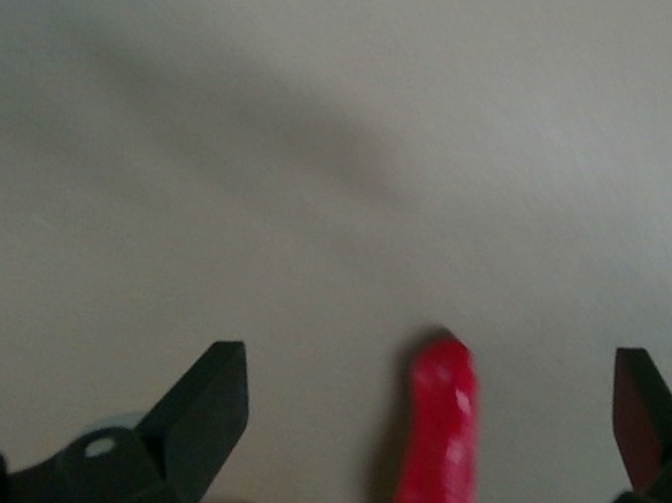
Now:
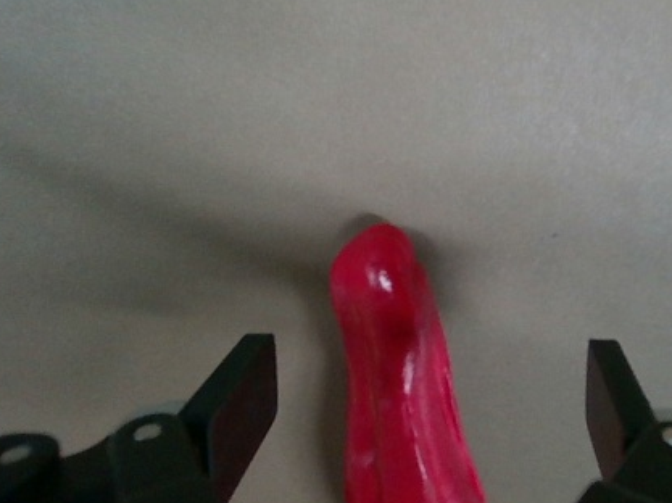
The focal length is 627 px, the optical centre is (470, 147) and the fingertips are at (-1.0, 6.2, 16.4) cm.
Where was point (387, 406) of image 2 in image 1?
[433, 464]
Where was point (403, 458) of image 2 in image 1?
[437, 501]
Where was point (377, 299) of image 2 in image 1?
[442, 388]
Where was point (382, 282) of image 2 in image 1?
[447, 378]
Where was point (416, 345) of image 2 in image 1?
[460, 425]
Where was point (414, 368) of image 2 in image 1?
[456, 441]
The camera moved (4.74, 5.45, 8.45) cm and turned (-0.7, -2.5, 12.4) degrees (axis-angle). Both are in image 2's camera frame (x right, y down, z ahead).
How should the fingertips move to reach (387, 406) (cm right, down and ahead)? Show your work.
Same point in image 1: (433, 464)
Lens distortion: small
Corrected for the turn = (433, 464) rotated by (0.7, 2.5, -12.4) degrees = (528, 452)
Parallax in x = 528 - 387 = 141 px
Pixels from centre = 528 - 470 = 58 px
Depth = (focal length * move right - pixels from centre * move ahead) / parallax = (627 * 4.74 - 58 * 8.45) / 141 = (2971.98 - 490.1) / 141 = 2481.88 / 141 = 17.6 cm
Right of the camera = (x - centre x) * depth / focal length = (387 - 470) * 17.6 / 627 = -2.3 cm
Down from the camera = (y - centre y) * depth / focal length = (406 - 147) * 17.6 / 627 = 7.3 cm
Offset = (right, down, depth) - fingertips = (-2.3, 7.3, 17.6) - (-1.0, 6.2, 16.4) = (-1.3, 1.1, 1.2) cm
Would the fingertips close on that exact spot? maybe
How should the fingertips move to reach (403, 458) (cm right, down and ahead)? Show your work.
Same point in image 1: (437, 501)
Lens distortion: small
Corrected for the turn = (437, 501) rotated by (0.7, 2.5, -12.4) degrees = (540, 487)
Parallax in x = 540 - 403 = 137 px
Pixels from centre = 540 - 470 = 70 px
Depth = (focal length * move right - pixels from centre * move ahead) / parallax = (627 * 4.74 - 70 * 8.45) / 137 = (2971.98 - 591.5) / 137 = 2380.48 / 137 = 17.4 cm
Right of the camera = (x - centre x) * depth / focal length = (403 - 470) * 17.4 / 627 = -1.9 cm
Down from the camera = (y - centre y) * depth / focal length = (458 - 147) * 17.4 / 627 = 8.6 cm
Offset = (right, down, depth) - fingertips = (-1.9, 8.6, 17.4) - (-1.0, 6.2, 16.4) = (-0.9, 2.4, 1.0) cm
Would the fingertips close on that exact spot? no
